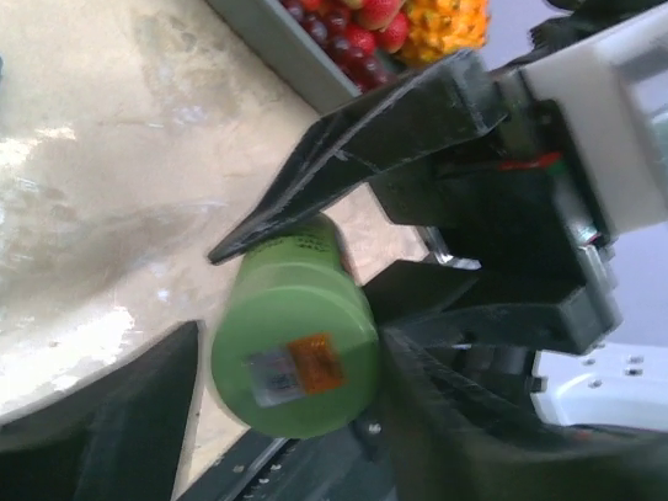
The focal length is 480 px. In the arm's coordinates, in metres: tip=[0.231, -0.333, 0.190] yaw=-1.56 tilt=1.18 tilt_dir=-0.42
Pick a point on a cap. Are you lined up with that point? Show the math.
Cap: at (295, 355)
Spot straight below the gripper: (286, 334)
Offset right in the image ≈ -0.006 m
Offset up in the image ≈ -0.006 m
Image right, in the arm's axes = (cos(yaw), sin(yaw)) = (cos(-1.56), sin(-1.56)) = (0.011, -1.000)
Image up, in the arm's axes = (-sin(yaw), cos(yaw)) = (1.000, 0.011)
Move = offset right × image right + offset up × image up = -0.006 × (0.011, -1.000) + (-0.006) × (1.000, 0.011) = (-0.006, 0.006) m
Goal = tip + move = (0.231, -0.333) + (-0.006, 0.006) = (0.225, -0.327) m
Distance to move = √((-0.006)² + 0.006²) = 0.008 m
Lined up (within 0.02 m)? 0.008 < 0.02, so yes
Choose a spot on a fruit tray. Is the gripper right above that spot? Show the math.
Fruit tray: at (262, 36)
Spot straight below the gripper: (286, 334)
Offset right in the image ≈ 0.106 m (measured in the arm's xy plane; from this camera angle, the point appears left of the landing spot)
Offset up in the image ≈ 0.216 m
Image right, in the arm's axes = (cos(yaw), sin(yaw)) = (cos(-1.56), sin(-1.56)) = (0.011, -1.000)
Image up, in the arm's axes = (-sin(yaw), cos(yaw)) = (1.000, 0.011)
Move = offset right × image right + offset up × image up = 0.106 × (0.011, -1.000) + 0.216 × (1.000, 0.011) = (0.217, -0.104) m
Goal = tip + move = (0.231, -0.333) + (0.217, -0.104) = (0.448, -0.437) m
Distance to move = √(0.217² + (-0.104)²) = 0.241 m
Lined up (within 0.02 m)? 0.241 ≥ 0.02, so no
